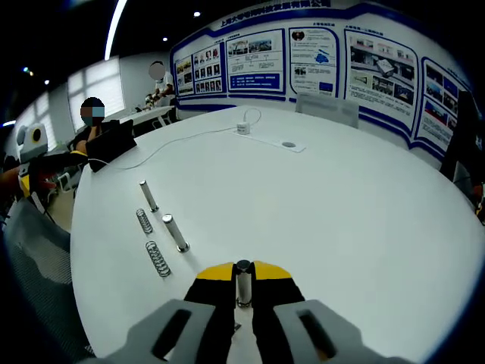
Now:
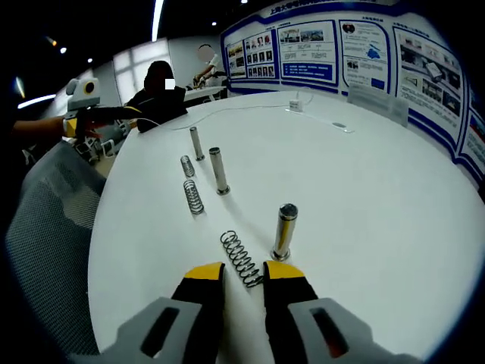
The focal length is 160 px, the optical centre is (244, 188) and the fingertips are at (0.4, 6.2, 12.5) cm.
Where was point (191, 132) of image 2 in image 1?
[141, 185]
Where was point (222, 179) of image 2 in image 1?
[180, 238]
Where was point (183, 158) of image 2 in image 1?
[138, 211]
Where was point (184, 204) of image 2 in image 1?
[150, 265]
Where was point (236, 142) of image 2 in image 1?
[187, 178]
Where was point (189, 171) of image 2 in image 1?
[147, 227]
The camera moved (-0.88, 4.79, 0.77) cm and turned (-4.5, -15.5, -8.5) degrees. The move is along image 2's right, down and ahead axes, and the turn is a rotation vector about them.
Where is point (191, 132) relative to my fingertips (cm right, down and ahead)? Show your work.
Same point in image 1: (141, 185)
Lens distortion: too large to triangulate
Estimated depth: about 23.2 cm
Right of the camera: about -8.5 cm
Down from the camera: about -8.8 cm
From the fingertips = (right, down, depth) - fingertips = (-8.5, -8.8, 23.2) - (0.4, 6.2, 12.5) = (-8.9, -15.0, 10.7) cm
Between the fingers? no
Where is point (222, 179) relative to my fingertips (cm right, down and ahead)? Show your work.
Same point in image 1: (180, 238)
Lens distortion: too large to triangulate
Estimated depth: about 18.1 cm
Right of the camera = (x - centre x) * depth / focal length = (222 - 244) * 18.1 / 160 = -2.5 cm
Down from the camera = (y - centre y) * depth / focal length = (179 - 188) * 18.1 / 160 = -1.0 cm
From the fingertips = (right, down, depth) - fingertips = (-2.5, -1.0, 18.1) - (0.4, 6.2, 12.5) = (-2.9, -7.2, 5.6) cm
Between the fingers? no
